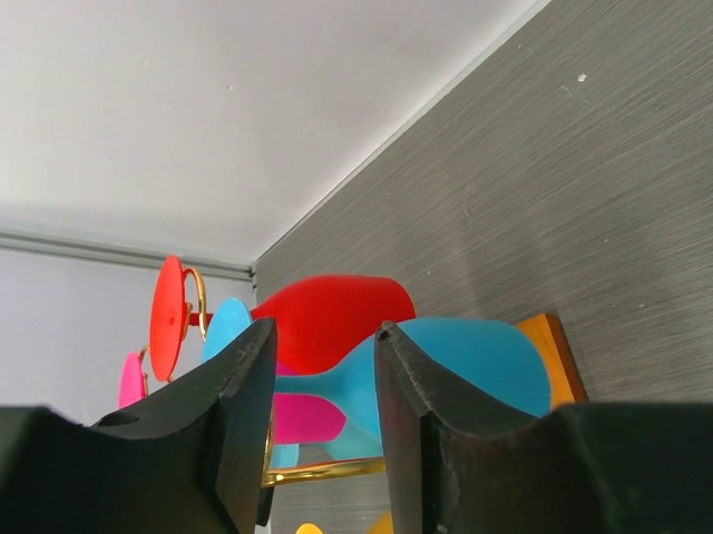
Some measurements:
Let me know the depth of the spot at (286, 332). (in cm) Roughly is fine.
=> 31 cm.
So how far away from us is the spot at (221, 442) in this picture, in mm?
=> Maybe 72 mm.
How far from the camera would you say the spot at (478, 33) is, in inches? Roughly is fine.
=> Looks like 22 in.
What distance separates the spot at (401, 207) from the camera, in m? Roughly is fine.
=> Depth: 0.66 m.
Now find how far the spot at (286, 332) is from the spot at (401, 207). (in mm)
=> The distance is about 385 mm.
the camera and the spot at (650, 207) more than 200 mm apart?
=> yep
